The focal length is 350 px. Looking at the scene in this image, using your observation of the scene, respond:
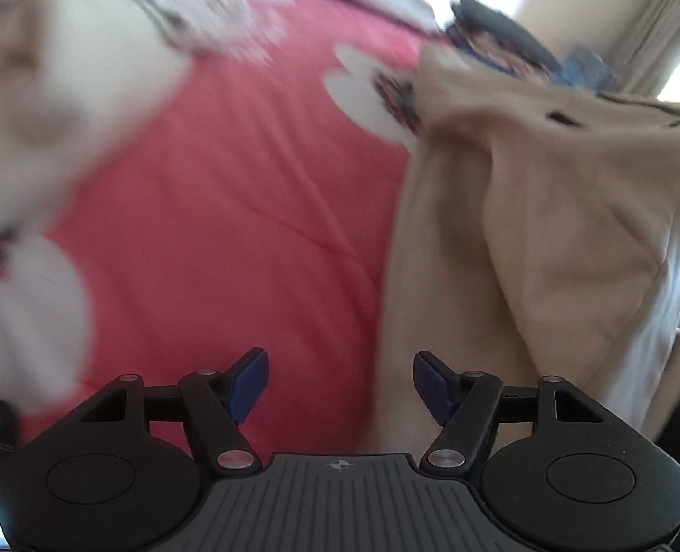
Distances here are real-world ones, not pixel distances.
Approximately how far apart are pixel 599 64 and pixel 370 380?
6.079 feet

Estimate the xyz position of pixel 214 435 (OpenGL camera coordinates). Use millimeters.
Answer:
(-27, -34, -68)

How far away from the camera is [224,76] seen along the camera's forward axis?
25.7cm

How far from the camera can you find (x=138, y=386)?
0.278ft

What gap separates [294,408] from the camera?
0.496ft

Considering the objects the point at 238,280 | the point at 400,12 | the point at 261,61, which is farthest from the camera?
the point at 400,12

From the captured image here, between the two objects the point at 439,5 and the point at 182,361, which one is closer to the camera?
the point at 182,361

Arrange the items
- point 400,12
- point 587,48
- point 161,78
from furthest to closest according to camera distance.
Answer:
point 587,48, point 400,12, point 161,78

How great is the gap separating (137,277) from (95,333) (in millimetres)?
35

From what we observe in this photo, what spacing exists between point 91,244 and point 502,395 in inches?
7.36

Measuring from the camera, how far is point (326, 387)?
0.16m

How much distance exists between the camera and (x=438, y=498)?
0.165 feet

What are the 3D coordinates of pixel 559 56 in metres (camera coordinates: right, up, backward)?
(1.118, 1.119, -1.303)

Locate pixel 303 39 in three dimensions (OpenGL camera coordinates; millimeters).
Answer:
(-43, 281, -356)

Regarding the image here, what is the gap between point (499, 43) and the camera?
593 millimetres

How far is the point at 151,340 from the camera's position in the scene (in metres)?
0.14

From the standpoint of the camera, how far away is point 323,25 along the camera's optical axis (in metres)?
0.41

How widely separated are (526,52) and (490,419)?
83.8cm

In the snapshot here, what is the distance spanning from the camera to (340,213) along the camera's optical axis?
22.3cm

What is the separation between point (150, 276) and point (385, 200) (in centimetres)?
16.3

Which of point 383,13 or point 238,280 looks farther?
point 383,13

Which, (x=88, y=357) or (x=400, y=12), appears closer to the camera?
(x=88, y=357)

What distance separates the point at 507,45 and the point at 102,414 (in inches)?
33.96
